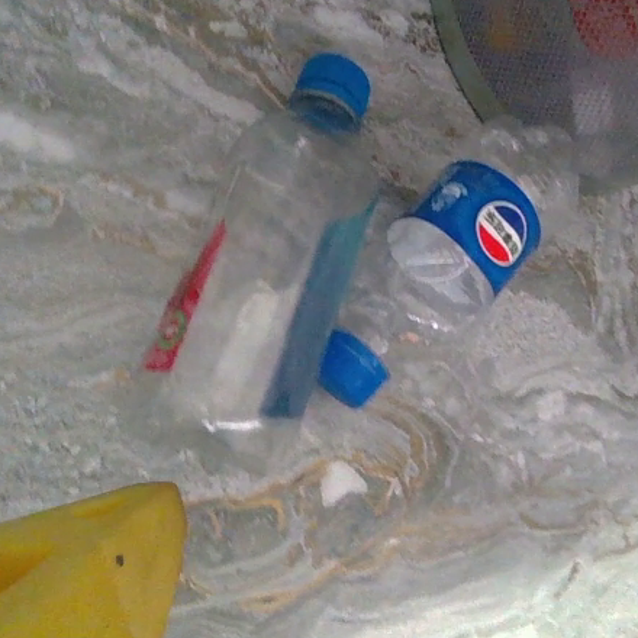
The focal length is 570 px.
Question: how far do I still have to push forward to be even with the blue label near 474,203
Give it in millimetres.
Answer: That'd be 162 millimetres.

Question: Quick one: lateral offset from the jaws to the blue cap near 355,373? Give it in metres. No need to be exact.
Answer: My estimate is 0.02 metres left.

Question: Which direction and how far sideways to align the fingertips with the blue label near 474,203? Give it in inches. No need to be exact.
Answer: Roughly 1 inch right.

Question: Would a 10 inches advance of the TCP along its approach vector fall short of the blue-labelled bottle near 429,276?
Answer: No.

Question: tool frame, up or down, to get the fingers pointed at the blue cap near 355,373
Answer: Move down.

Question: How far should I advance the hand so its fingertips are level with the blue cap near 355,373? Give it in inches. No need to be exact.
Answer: 5 inches ahead.

